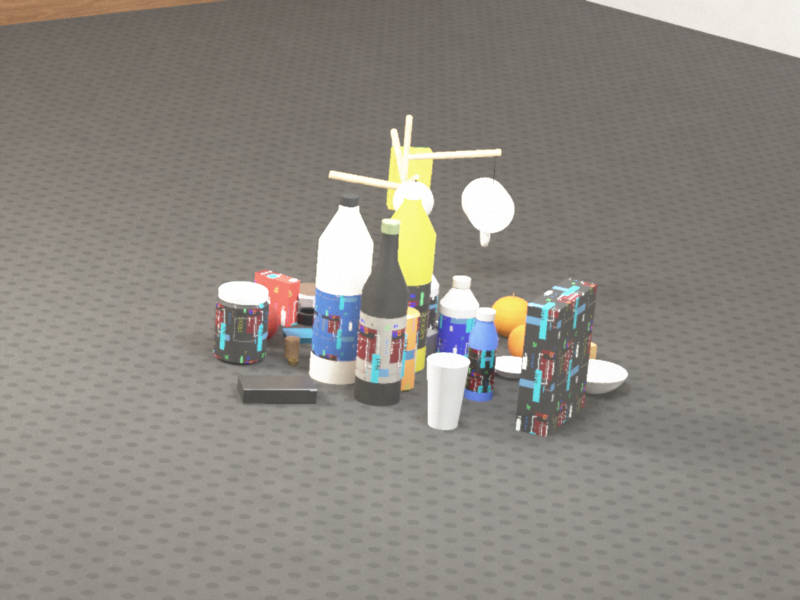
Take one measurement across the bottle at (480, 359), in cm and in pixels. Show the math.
Actual size ≈ 15.4 cm
Edge pixels: (477, 400), (486, 308)
Size in the image = √((486 - 477)² + (400 - 308)²) = 92 px
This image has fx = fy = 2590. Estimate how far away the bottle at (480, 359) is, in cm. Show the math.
Depth = focal length × actual size / size in the image = 2590 × 15.4 / 92 = 433.5 cm
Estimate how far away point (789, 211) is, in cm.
550.2
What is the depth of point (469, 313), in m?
4.362
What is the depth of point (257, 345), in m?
4.310
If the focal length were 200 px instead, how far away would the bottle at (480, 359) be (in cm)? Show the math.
Depth = focal length × actual size / size in the image = 200 × 15.4 / 92 = 33.5 cm
